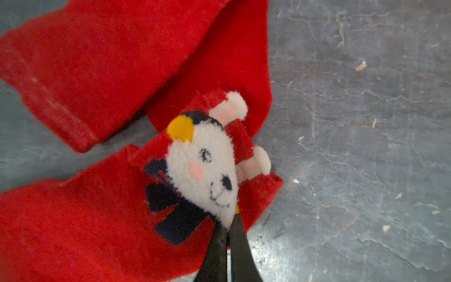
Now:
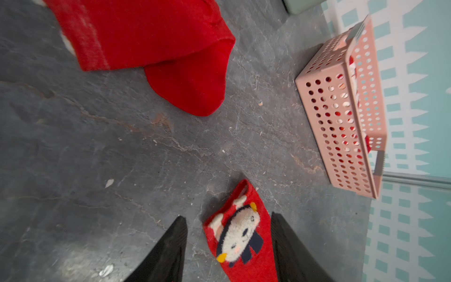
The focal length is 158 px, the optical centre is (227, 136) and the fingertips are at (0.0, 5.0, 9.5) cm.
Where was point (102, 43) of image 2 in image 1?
[79, 117]
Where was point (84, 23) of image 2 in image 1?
[53, 105]
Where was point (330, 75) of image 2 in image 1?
out of view
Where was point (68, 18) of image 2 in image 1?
[41, 109]
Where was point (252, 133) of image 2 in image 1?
[353, 130]
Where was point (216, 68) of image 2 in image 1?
[248, 49]
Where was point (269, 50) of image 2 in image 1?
out of view
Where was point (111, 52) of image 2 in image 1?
[92, 121]
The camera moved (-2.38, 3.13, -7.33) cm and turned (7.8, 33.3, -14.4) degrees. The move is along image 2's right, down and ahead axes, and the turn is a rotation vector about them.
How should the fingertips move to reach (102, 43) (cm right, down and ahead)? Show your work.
In image 1: (79, 117)
Lens distortion: small
With the camera's turn undone = (79, 117) rotated by (-7.8, -33.3, 14.4) degrees = (-339, -2)
Shift in x = -339 - 102 = -441 px
Pixels from centre = -339 - 227 = -566 px
Depth = (focal length * move right - pixels from centre * move ahead) / shift = (158 * (-2.38) - (-566) * (-7.33)) / (-441) = (-376.04 - 4148.78) / (-441) = -4524.82 / (-441) = 10.3 cm
Right of the camera: about -8.2 cm
Down from the camera: about -5.7 cm
Offset = (right, down, depth) - fingertips = (-8.2, -5.7, 10.3) - (0.0, 5.0, 9.5) = (-8.2, -10.7, 0.8) cm
Between the fingers? no
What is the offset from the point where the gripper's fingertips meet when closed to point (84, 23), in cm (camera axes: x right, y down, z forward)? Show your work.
In image 1: (53, 105)
Lens distortion: small
With the camera's turn undone = (53, 105) rotated by (-7.8, -33.3, 14.4) degrees = (-543, -100)
Shift in x = -543 - 84 = -627 px
Pixels from centre = -543 - 227 = -770 px
Depth = (focal length * move right - pixels from centre * move ahead) / shift = (158 * (-2.38) - (-770) * (-7.33)) / (-627) = (-376.04 - 5644.1) / (-627) = -6020.14 / (-627) = 9.6 cm
Right of the camera: about -8.7 cm
Down from the camera: about -6.5 cm
Offset = (right, down, depth) - fingertips = (-8.7, -6.5, 9.6) - (0.0, 5.0, 9.5) = (-8.7, -11.5, 0.1) cm
Between the fingers? no
